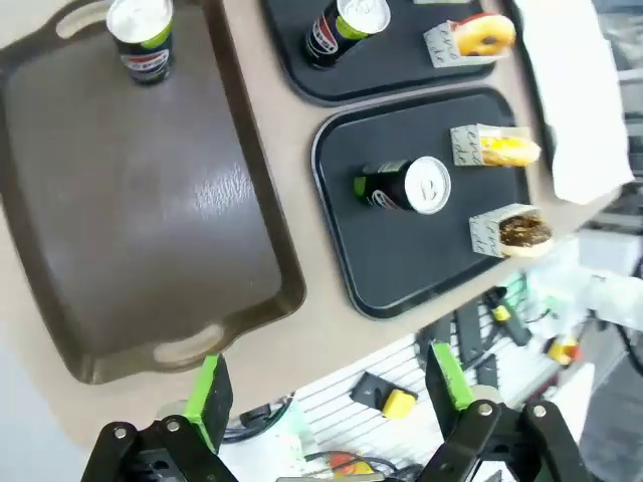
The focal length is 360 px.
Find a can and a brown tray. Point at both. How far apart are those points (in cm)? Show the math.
Can: pixel (416, 185), depth ~ 31.6 cm
Brown tray: pixel (144, 211), depth ~ 33.7 cm
Offset in the image plane ~ 26.9 cm
Depth offset = 33.7 - 31.6 = 2.1 cm
Total distance = sqrt(offset in the image plane**2 + depth offset**2) = sqrt(26.9**2 + 2.1**2) = 27.0 cm
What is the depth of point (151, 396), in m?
0.375
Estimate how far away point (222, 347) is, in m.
0.368
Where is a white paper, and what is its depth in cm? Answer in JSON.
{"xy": [573, 59], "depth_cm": 46.1}
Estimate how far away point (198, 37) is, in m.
0.319
